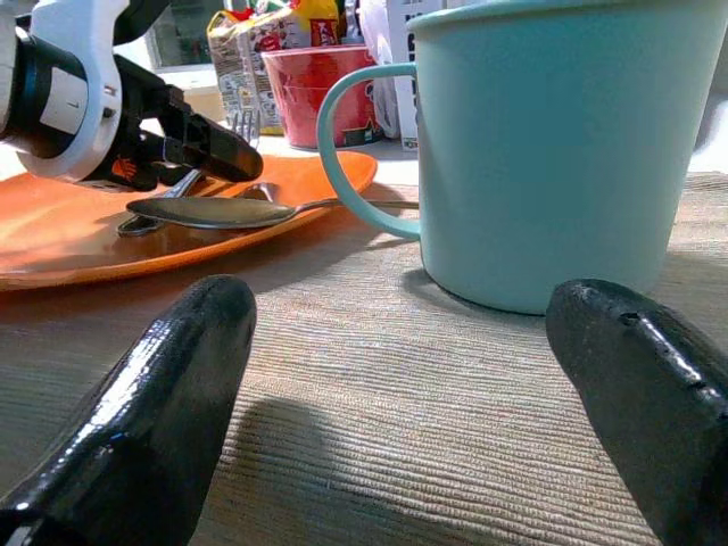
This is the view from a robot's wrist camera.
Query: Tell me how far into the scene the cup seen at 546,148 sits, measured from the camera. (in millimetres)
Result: Depth: 109 millimetres.
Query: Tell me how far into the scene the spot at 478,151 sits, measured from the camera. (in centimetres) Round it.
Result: Looks like 12 centimetres.
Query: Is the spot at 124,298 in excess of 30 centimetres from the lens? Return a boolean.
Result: False
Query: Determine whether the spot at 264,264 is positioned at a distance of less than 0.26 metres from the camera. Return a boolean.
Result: True
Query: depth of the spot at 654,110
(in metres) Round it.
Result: Approximately 0.10 metres.
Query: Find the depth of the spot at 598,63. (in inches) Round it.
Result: Maybe 4 inches.
